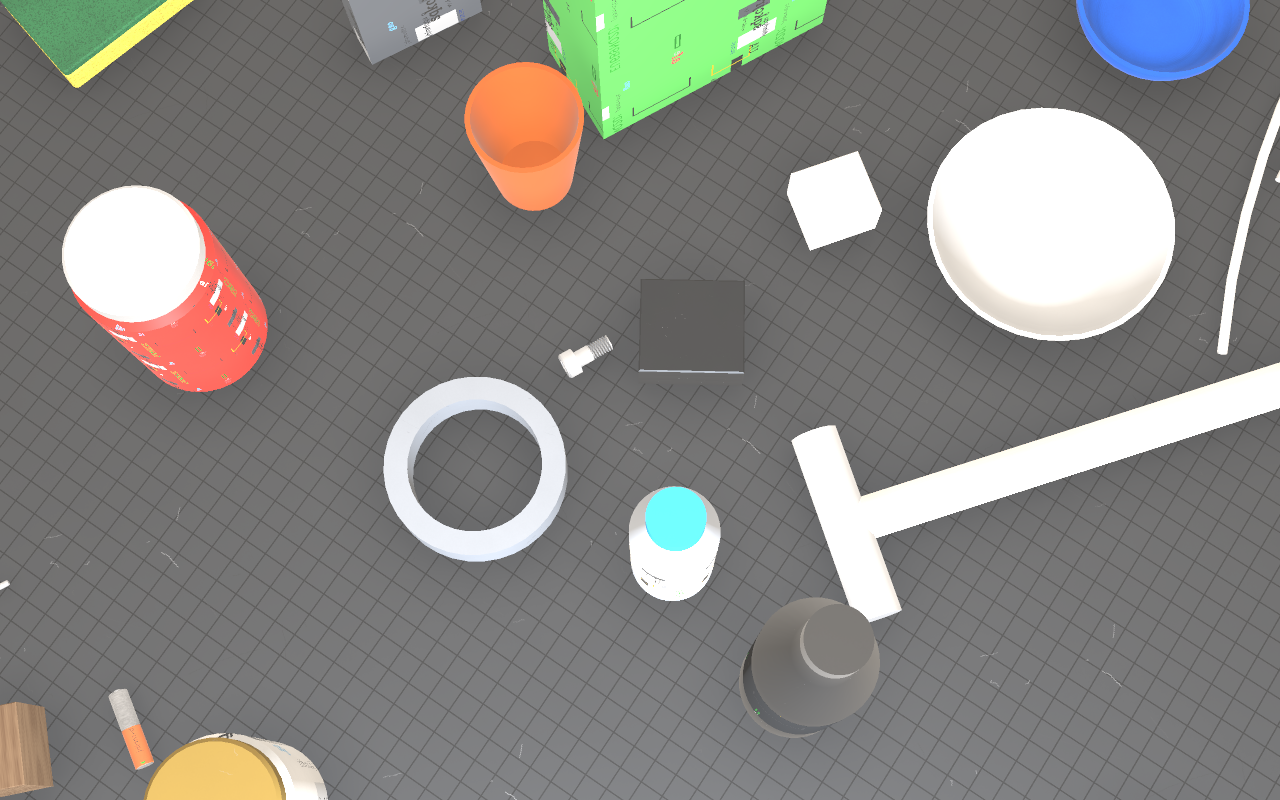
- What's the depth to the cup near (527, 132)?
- The camera sees the cup near (527, 132) at a depth of 987 mm.
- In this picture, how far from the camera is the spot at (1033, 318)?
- Looking through the camera, the spot at (1033, 318) is about 958 mm away.
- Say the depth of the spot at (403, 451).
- Relative to the camera, the spot at (403, 451) sits at a depth of 929 mm.
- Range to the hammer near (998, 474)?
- From the lens, the hammer near (998, 474) is about 922 mm away.
